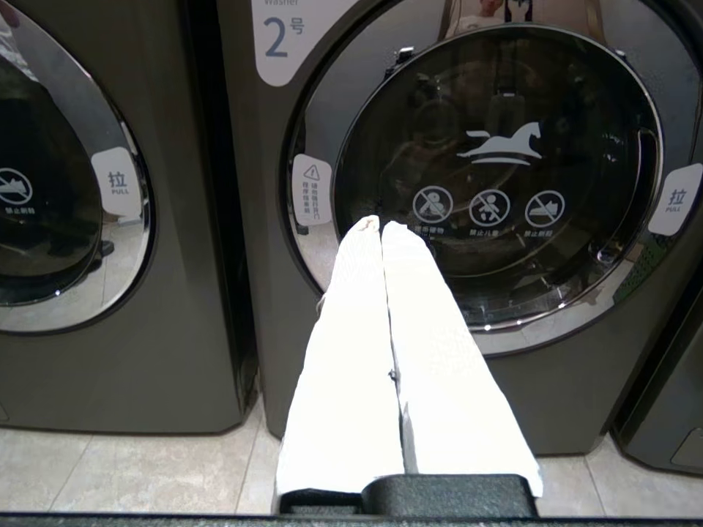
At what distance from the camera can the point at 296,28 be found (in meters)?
0.52

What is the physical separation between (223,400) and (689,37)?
874mm

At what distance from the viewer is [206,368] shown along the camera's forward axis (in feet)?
2.77

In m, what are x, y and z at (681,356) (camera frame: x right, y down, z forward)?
(0.537, 0.151, 0.794)

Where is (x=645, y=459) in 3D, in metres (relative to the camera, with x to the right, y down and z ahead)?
(0.559, 0.373, 0.924)

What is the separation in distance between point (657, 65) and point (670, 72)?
0.02m

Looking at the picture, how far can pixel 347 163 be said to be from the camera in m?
0.61

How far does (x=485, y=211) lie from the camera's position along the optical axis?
2.113 feet

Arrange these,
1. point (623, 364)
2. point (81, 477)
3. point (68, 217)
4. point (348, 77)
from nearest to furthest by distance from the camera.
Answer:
point (348, 77)
point (68, 217)
point (623, 364)
point (81, 477)

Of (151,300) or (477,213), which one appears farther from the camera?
(151,300)

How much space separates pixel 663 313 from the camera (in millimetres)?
746

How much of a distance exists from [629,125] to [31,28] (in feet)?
2.29

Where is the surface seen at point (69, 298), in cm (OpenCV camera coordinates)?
(-44.2, 5.5, 73.9)

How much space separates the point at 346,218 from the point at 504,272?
245 mm

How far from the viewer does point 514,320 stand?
73.1 cm

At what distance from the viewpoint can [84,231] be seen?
68.5 cm

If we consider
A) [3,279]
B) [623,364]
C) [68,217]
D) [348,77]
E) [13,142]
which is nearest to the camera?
[348,77]

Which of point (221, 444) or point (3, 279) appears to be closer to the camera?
point (3, 279)

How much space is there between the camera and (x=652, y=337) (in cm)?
77.3

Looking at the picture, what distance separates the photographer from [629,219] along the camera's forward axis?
25.41 inches

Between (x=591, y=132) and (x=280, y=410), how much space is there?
67.7 cm

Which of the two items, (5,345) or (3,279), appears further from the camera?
(5,345)

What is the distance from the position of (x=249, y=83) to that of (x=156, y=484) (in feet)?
2.43
